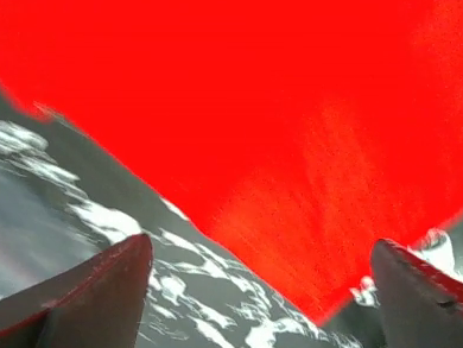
Q1. does the gripper need to shift left to line up with the red cloth @ 318,71
Return a boolean.
A1. False

Q2. Approach-axis distance from fingertips to the red cloth @ 318,71, please.
A2. 12.4 cm.

